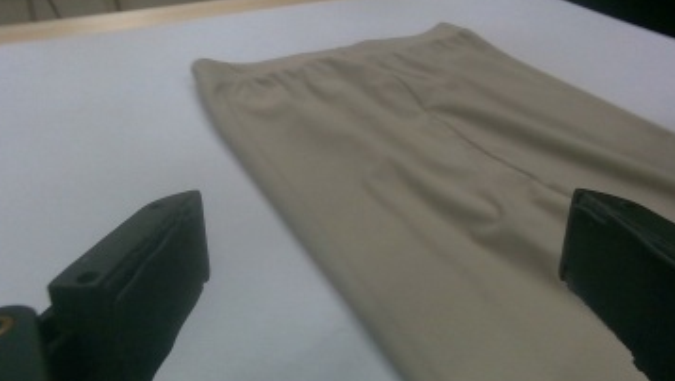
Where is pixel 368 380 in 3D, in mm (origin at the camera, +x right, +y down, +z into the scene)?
(12, 72, 155)

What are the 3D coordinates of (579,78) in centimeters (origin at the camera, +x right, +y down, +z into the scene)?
(22.4, -10.4, 37.1)

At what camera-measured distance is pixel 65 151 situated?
0.775 ft

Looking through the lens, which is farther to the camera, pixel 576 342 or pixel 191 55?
pixel 191 55

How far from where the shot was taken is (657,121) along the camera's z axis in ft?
1.062

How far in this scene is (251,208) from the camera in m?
0.216

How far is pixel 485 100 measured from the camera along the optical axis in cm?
32.1

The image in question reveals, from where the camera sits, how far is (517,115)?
1.003ft

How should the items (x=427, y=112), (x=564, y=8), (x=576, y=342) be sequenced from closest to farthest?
(x=576, y=342) < (x=427, y=112) < (x=564, y=8)

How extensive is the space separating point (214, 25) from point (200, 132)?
0.583 ft

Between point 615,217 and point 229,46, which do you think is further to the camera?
point 229,46

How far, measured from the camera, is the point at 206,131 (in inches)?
10.34

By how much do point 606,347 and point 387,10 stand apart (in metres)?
0.401

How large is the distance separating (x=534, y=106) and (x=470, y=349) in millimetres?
226

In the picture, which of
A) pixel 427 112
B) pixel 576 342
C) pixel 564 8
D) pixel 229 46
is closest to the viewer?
pixel 576 342

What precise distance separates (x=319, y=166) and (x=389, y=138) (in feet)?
0.182

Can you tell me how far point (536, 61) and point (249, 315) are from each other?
0.365 meters

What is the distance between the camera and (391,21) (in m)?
0.436

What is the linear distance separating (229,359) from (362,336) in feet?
0.174

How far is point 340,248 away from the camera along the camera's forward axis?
0.201 metres

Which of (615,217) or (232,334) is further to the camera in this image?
(232,334)

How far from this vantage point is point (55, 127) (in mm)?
252

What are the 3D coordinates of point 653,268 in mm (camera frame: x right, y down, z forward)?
(53, 13, 68)
